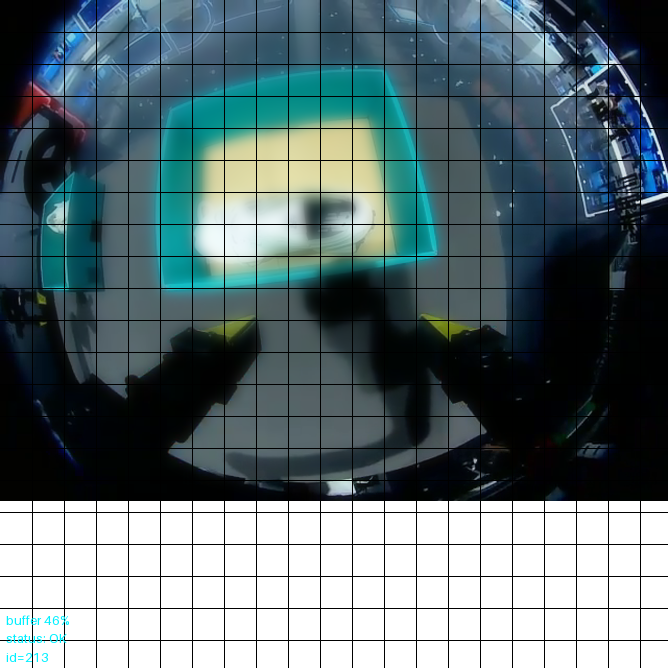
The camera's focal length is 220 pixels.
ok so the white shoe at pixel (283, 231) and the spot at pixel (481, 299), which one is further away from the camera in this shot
The spot at pixel (481, 299).
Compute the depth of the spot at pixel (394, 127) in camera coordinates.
29.8 centimetres.
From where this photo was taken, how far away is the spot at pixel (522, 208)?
43.6 centimetres.
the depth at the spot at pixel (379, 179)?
39.8 centimetres.
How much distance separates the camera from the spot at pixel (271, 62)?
41.6 centimetres.
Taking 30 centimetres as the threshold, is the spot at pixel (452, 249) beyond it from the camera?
Yep.
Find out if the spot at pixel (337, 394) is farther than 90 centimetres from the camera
Nope.
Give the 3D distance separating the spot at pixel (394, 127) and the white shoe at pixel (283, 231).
22.2 centimetres.
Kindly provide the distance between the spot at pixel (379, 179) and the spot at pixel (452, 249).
20.3 centimetres.
